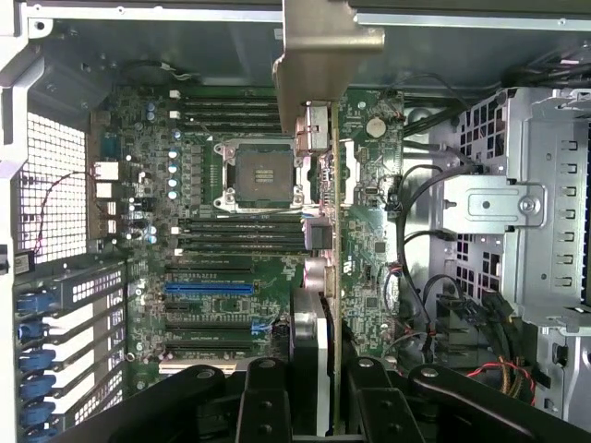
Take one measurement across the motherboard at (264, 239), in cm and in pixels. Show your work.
Physical size ≈ 28.9 cm
Edges: (111, 238), (393, 241)
Size in pixels = √((393 − 111)² + (241 − 238)²) = 282 px
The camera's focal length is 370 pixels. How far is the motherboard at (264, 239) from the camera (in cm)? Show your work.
Distance = focal length × physical size ÷ size in pixels = 370 × 28.9 ÷ 282 = 37.9 cm
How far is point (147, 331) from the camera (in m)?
0.379
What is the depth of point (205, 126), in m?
0.368
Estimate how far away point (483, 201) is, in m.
0.298
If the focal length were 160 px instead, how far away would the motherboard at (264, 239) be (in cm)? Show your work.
Distance = focal length × physical size ÷ size in pixels = 160 × 28.9 ÷ 282 = 16.4 cm
